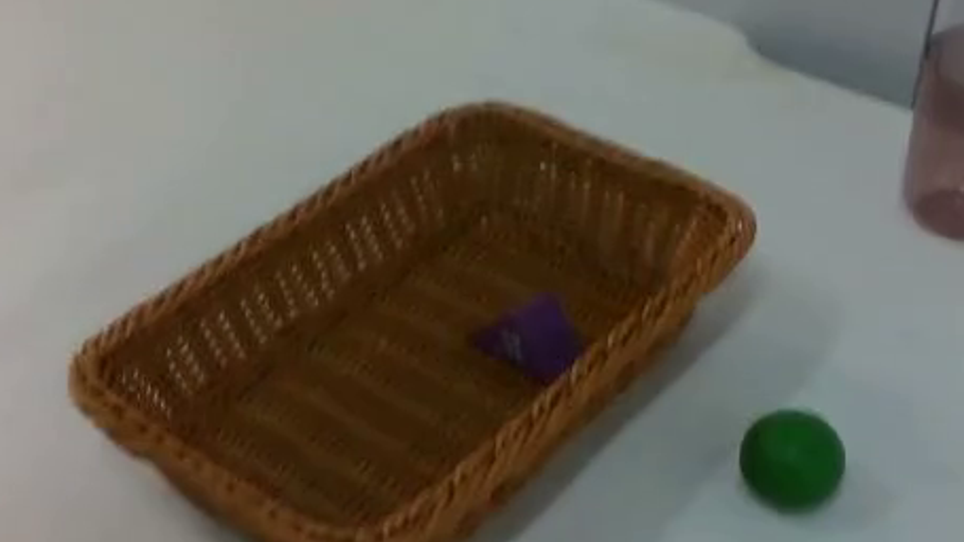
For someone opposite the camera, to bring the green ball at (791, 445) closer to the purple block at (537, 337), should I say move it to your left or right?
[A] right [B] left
[A] right
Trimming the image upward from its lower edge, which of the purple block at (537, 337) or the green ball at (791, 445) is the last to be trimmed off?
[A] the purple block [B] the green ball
[A] the purple block
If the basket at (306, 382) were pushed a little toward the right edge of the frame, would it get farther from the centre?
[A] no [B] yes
[A] no
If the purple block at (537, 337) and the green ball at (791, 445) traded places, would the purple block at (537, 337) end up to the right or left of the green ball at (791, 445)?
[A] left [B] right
[B] right
